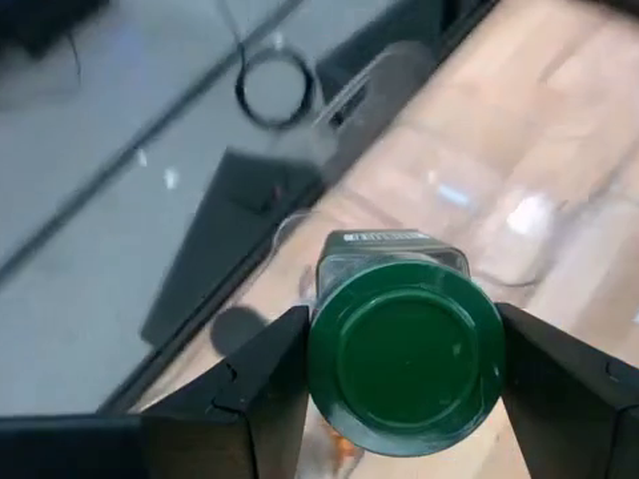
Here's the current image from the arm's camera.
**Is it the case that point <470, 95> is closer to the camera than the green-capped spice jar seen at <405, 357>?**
No.

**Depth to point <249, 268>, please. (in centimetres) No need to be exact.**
Roughly 48 centimetres.

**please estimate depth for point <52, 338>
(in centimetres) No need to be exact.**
Roughly 139 centimetres.

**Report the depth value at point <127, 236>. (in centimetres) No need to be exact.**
Roughly 149 centimetres.

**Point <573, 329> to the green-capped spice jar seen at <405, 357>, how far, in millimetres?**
Roughly 399 millimetres.

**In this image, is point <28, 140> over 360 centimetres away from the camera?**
No.

